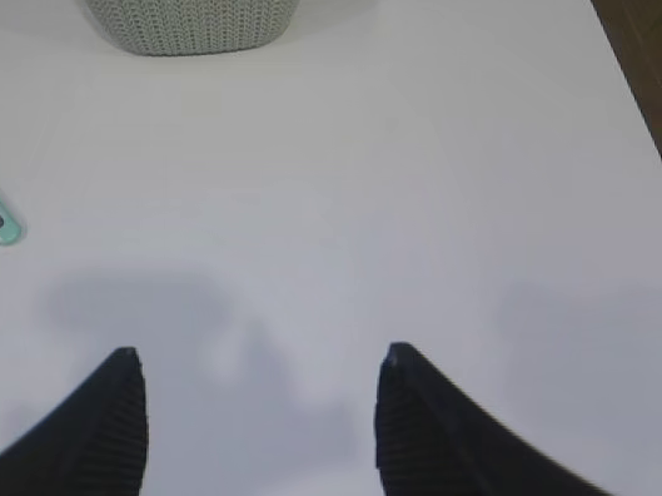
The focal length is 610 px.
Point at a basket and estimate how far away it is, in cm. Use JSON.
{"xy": [232, 6], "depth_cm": 36.0}
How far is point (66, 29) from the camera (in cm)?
41.7
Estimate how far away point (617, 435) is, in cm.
29.9
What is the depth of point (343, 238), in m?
0.35
